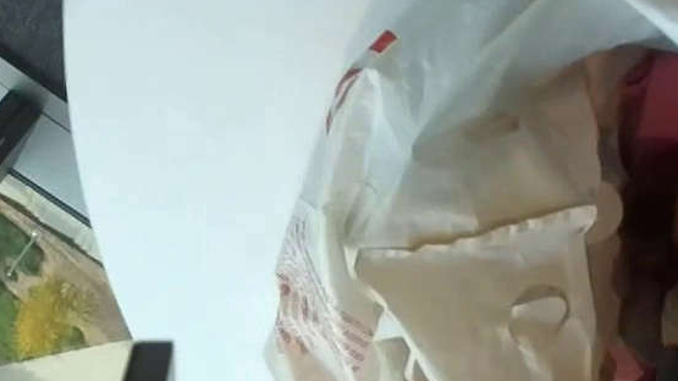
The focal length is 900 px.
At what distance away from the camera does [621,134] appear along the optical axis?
10.78 inches

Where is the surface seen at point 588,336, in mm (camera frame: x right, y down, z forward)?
(68, 40, 252)

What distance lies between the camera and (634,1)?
0.655 ft

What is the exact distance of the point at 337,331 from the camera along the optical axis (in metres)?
0.304

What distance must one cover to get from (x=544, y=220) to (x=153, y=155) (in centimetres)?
20.6

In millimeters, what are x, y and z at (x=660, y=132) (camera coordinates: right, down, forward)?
(91, -16, 270)

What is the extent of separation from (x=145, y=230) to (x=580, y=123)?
240 millimetres

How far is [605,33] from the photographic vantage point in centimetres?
22.5

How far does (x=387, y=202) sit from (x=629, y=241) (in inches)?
3.34

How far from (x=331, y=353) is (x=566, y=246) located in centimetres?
10.6

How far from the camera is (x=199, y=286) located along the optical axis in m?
0.437

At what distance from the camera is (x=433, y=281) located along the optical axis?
24.7 cm

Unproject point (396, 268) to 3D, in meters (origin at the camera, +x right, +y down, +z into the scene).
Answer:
(0.015, 0.021, 0.247)

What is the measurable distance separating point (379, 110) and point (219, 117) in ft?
0.409

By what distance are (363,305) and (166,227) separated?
15.5 centimetres

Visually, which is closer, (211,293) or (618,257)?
(618,257)

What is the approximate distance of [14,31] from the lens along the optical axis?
1371 mm

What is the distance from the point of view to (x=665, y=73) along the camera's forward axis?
26.3 cm

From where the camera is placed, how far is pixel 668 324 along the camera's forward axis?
0.257m
